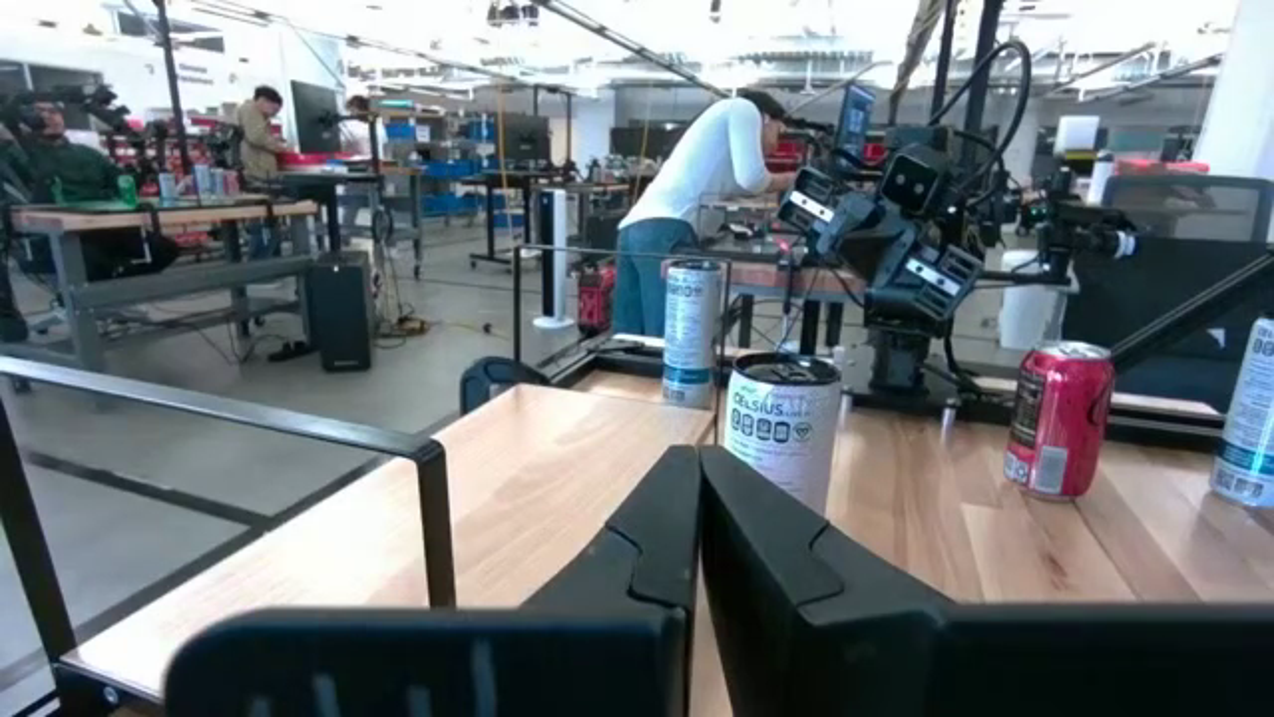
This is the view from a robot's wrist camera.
(1) Imagine arms parked at each side of the frame. Which arm, right or left, would need to stretch more to reach the red can located at (1067, 371)?
A) right B) left
Solution: B
(2) From the camera's view, which side of the red can located at (1067, 371) faces away from the white can located at (785, 387), left or right, so a sideways reach there won't hit the white can located at (785, 387)?
A) right B) left
Solution: A
